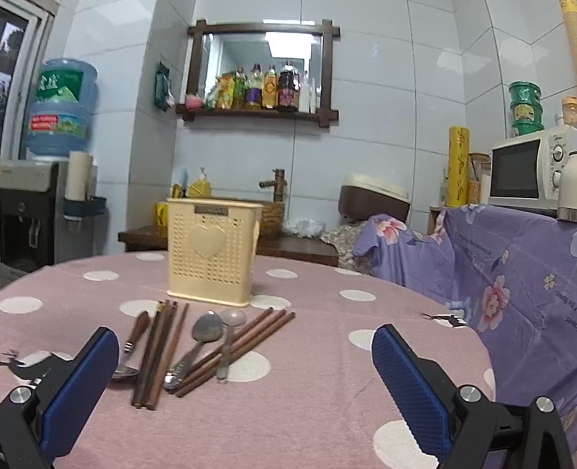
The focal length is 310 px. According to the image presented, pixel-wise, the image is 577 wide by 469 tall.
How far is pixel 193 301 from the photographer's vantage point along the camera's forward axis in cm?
45.8

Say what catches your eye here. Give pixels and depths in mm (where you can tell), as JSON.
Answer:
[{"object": "purple flowered cloth", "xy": [550, 306]}, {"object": "metal spoon", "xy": [207, 327], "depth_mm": 345}, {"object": "microwave", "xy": [529, 174]}, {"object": "wood-handled spoon", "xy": [131, 347], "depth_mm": 284}, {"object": "pink spoon", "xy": [227, 342], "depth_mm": 329}, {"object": "cream perforated utensil holder", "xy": [212, 249], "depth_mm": 453}]

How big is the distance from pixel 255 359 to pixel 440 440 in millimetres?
270

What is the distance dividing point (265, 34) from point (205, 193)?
2.888 ft

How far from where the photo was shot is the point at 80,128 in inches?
37.27

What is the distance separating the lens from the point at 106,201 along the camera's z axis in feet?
3.56

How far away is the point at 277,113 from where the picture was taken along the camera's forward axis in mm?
1336

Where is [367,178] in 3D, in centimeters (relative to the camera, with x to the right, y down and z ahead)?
(32.7, -22.6, 123.9)

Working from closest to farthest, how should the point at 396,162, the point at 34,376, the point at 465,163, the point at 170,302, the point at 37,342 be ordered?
the point at 34,376, the point at 37,342, the point at 170,302, the point at 465,163, the point at 396,162

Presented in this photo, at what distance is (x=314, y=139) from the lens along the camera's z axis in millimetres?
1423

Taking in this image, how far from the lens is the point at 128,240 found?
1.03 metres

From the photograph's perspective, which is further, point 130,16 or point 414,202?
point 414,202

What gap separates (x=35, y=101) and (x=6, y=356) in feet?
3.58

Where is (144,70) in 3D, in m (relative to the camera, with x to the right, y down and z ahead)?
(-0.559, -0.674, 1.046)

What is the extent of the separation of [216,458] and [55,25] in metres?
1.69

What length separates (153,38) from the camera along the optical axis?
104.3cm

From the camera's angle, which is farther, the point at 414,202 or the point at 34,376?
the point at 414,202

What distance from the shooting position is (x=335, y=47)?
53.49 inches
